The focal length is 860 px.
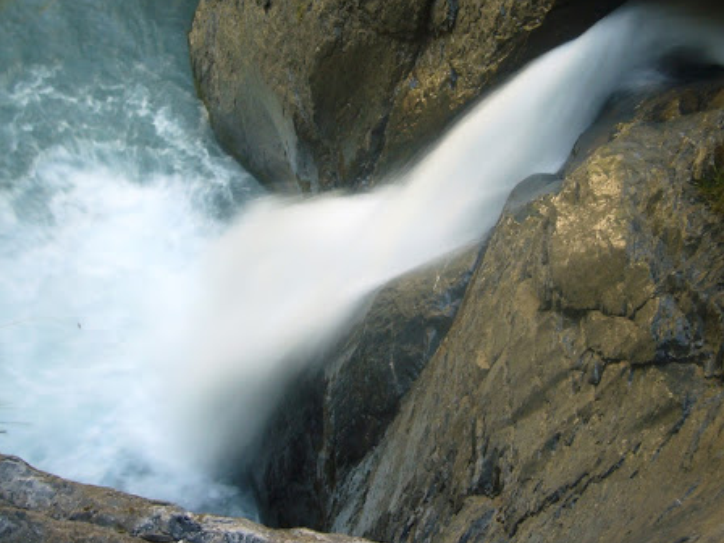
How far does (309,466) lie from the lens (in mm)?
8099

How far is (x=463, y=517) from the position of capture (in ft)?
19.4

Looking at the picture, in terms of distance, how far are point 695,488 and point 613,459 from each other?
619 millimetres

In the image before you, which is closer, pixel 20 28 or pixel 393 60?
pixel 393 60

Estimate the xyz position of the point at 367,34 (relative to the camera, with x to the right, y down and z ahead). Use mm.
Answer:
(60, -2531, 9150)

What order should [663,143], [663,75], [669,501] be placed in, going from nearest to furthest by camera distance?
[669,501], [663,143], [663,75]

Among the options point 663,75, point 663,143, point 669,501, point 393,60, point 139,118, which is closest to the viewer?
point 669,501

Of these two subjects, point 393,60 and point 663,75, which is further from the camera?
point 393,60

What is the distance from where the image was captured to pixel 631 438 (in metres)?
5.09

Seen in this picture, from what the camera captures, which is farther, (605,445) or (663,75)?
(663,75)

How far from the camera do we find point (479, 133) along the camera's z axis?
8.31 m

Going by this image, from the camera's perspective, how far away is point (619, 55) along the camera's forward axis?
7541 mm

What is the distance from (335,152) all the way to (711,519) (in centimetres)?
665

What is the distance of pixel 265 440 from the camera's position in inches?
347

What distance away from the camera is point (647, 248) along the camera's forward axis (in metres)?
5.40

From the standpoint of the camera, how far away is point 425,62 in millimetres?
8863

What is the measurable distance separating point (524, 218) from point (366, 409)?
2.20 metres

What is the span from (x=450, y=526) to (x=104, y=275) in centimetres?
641

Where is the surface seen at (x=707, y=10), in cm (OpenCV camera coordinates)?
(302, -228, 752)

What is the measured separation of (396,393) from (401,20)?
3930 millimetres

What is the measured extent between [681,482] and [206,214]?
27.1ft

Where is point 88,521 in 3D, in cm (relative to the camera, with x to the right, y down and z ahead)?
(-113, 103, 356)

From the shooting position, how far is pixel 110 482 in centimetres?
875
